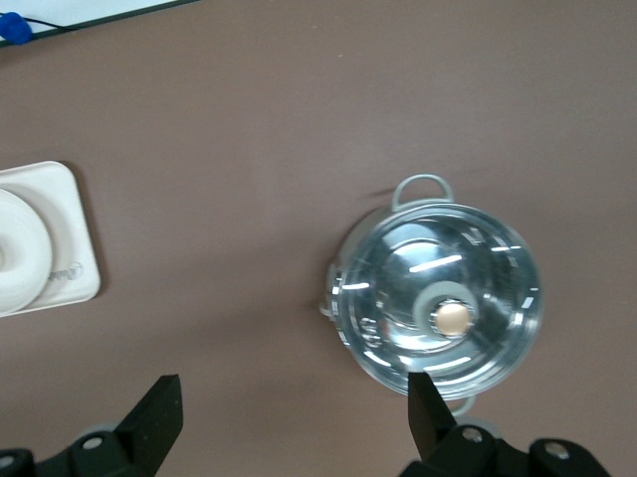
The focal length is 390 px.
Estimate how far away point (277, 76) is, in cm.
56.6
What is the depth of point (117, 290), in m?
0.607
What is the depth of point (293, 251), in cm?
59.3
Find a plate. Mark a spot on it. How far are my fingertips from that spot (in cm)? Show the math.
Where the fingertips would meet: at (295, 380), depth ≈ 16.4 cm
Plate: at (25, 240), depth ≈ 59.7 cm
Forward = object depth - fingertip depth = 59.7 - 16.4 = 43.3 cm
Right of the fingertips ≈ -45.2 cm
Down from the fingertips ≈ -5.8 cm
Total distance = √(forward² + right² + down²) = √(43.3² + (-45.2)² + (-5.8)²) = 62.9 cm
